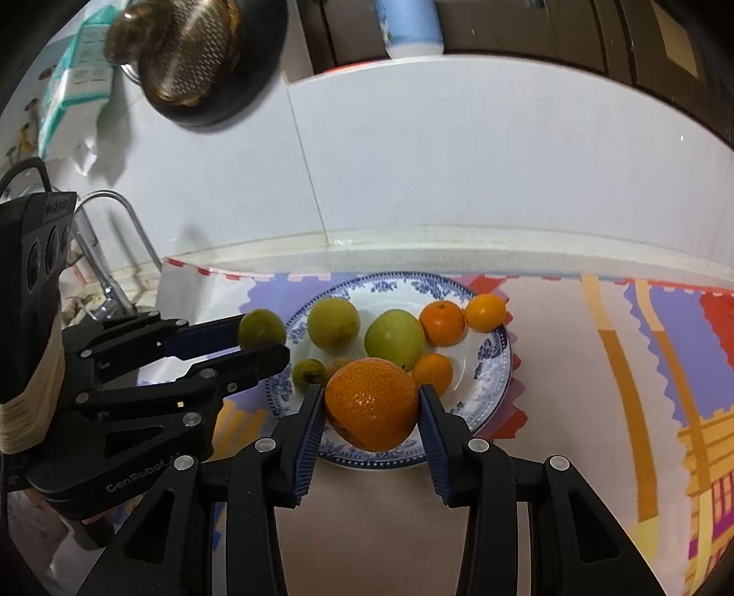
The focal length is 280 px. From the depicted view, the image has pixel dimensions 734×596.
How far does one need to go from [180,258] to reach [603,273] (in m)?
0.648

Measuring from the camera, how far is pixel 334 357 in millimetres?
256

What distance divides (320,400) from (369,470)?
92mm

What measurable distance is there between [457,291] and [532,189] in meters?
0.137

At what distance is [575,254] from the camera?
0.252 metres

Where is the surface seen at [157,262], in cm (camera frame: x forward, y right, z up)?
(30.1, -29.3, 7.2)

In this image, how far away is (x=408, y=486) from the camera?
0.164 meters

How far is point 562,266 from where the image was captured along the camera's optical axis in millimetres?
265

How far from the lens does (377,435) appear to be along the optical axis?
0.098 meters

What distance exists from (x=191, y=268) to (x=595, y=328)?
509 mm

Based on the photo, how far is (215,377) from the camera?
10.5cm

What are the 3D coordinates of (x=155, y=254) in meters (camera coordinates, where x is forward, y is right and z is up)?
(0.297, -0.294, 0.083)

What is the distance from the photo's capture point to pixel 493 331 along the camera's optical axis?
0.765 feet

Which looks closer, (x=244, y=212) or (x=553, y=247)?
(x=553, y=247)

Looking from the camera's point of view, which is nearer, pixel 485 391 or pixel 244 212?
pixel 485 391

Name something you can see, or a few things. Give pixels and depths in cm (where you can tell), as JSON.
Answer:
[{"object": "green fruit", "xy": [261, 327], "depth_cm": 14.7}, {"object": "sink tap", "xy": [112, 291]}, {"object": "bottle", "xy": [413, 27]}, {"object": "strainer", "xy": [201, 55]}, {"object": "blue-and-white plate", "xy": [497, 366], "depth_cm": 20.6}]

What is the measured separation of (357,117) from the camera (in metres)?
0.228

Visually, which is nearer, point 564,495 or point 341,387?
point 564,495
